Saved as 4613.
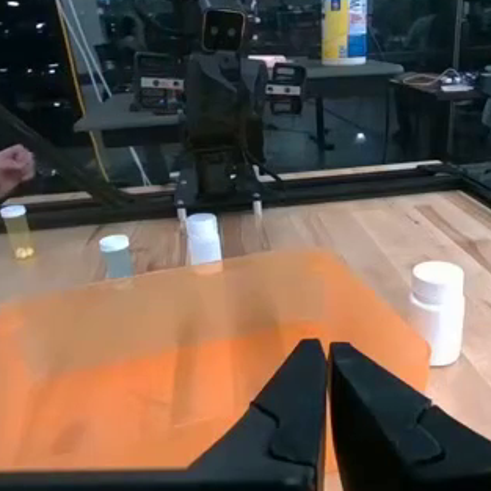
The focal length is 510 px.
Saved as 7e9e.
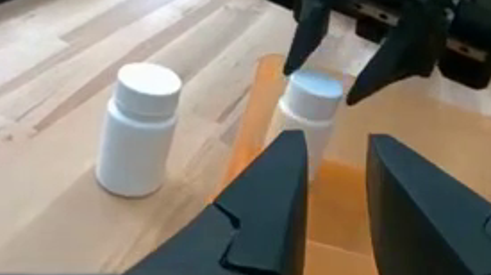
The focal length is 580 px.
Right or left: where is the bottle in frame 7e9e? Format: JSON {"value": "left"}
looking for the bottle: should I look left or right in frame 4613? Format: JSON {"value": "right"}
